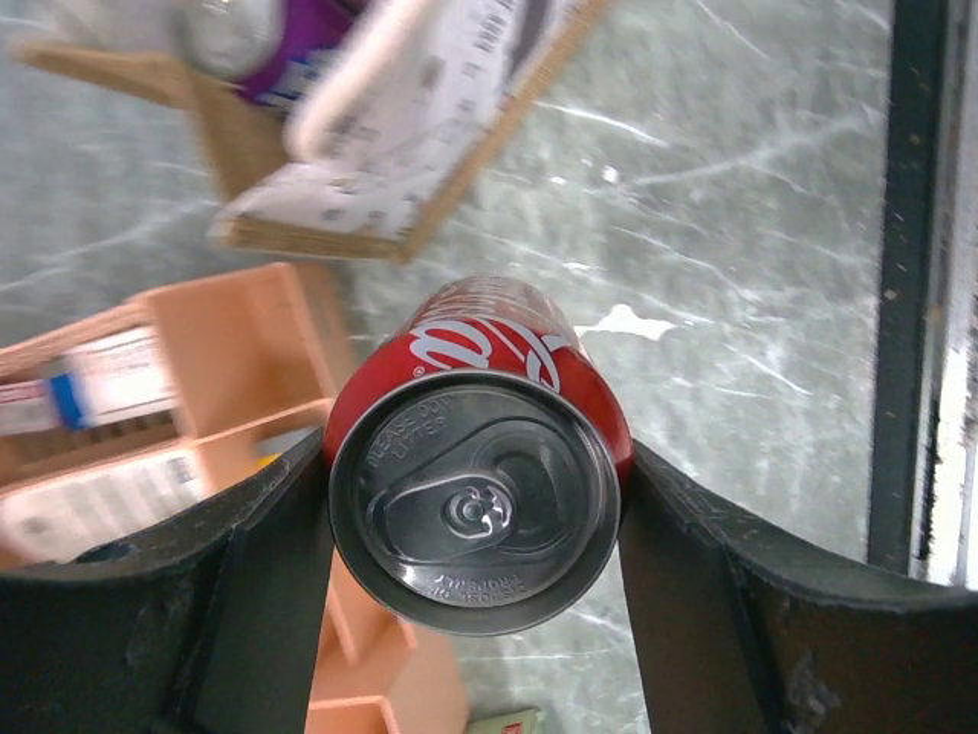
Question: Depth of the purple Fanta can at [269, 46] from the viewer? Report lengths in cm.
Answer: 24 centimetres from the camera.

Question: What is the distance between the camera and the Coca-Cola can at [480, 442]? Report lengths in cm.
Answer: The camera is 11 centimetres from the Coca-Cola can at [480, 442].

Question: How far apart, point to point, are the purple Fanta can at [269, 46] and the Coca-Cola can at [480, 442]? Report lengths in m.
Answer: Approximately 0.22 metres.

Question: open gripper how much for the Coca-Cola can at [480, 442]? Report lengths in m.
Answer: About 0.06 metres.

